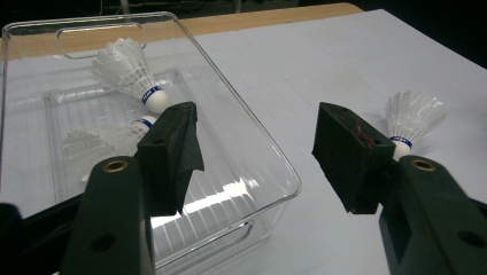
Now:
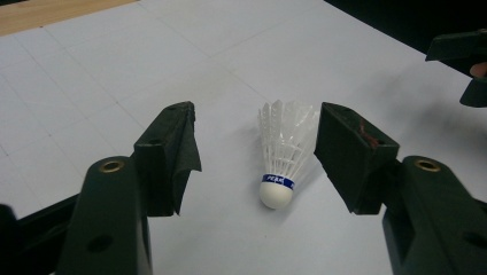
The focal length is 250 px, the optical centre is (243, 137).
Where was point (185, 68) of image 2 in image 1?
[326, 69]
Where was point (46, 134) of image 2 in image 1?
[249, 88]
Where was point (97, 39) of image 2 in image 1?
[268, 42]
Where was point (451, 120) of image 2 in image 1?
out of view
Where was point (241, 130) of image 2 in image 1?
[368, 113]
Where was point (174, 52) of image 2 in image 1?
[318, 57]
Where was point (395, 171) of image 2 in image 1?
on the gripper
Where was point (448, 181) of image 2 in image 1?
on the gripper
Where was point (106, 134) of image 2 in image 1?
[282, 96]
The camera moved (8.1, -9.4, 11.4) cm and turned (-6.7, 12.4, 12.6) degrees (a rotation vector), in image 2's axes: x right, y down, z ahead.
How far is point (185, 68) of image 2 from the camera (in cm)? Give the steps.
Same point in image 1: (326, 69)
Lens distortion: small
Corrected for the turn = (326, 69) rotated by (6.7, -12.4, -12.6) degrees = (252, 29)
Shift in x = 252 − 185 = 67 px
Pixels from centre = 252 − 243 = 9 px
Depth = (focal length × move right − pixels from centre × move ahead) / shift = (250 × 8.1 − 9 × 11.4) / 67 = (2025 − 102.6) / 67 = 1922.4 / 67 = 28.7 cm
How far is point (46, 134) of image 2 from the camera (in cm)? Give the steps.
Same point in image 1: (249, 88)
Lens distortion: small
Corrected for the turn = (249, 88) rotated by (6.7, -12.4, -12.6) degrees = (179, 61)
Shift in x = 179 − 46 = 133 px
Pixels from centre = 179 − 243 = -64 px
Depth = (focal length × move right − pixels from centre × move ahead) / shift = (250 × 8.1 − (-64) × 11.4) / 133 = (2025 − (-729.6)) / 133 = 2754.6 / 133 = 20.7 cm
